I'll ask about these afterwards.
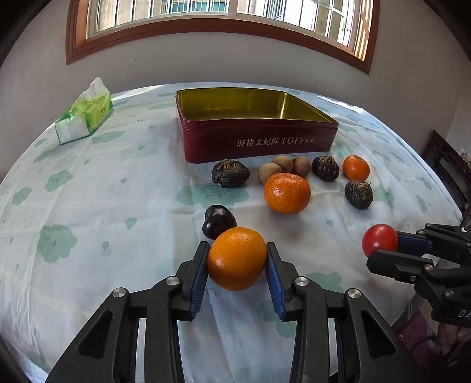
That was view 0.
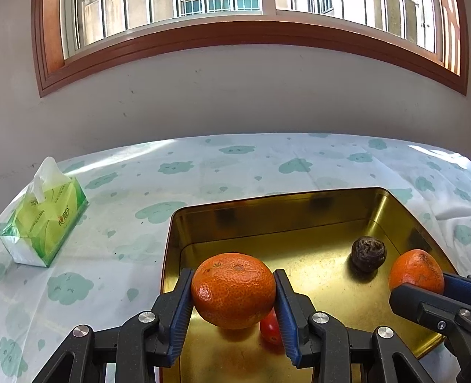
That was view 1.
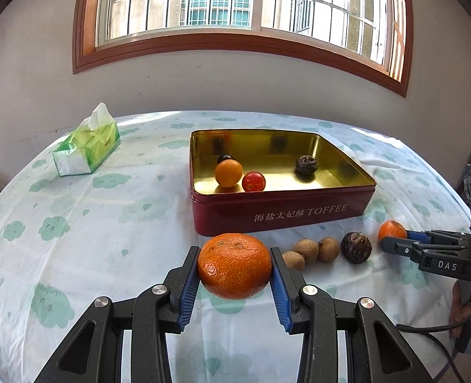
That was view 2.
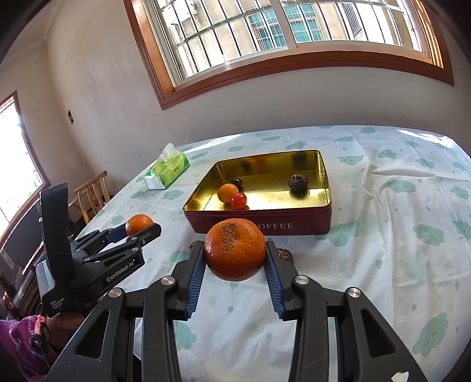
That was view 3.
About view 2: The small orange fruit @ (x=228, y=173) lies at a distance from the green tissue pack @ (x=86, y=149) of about 0.248 m.
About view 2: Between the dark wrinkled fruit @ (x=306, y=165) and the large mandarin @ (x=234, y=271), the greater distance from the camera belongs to the dark wrinkled fruit.
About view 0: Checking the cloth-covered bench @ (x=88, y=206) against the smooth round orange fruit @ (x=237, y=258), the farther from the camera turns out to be the cloth-covered bench.
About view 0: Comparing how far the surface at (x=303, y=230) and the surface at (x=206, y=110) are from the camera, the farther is the surface at (x=206, y=110).
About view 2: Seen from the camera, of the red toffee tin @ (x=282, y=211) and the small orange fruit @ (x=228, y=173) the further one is the small orange fruit.
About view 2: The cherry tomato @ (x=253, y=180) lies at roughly 0.244 m from the camera.
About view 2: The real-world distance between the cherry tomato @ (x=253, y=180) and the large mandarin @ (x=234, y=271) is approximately 0.163 m.
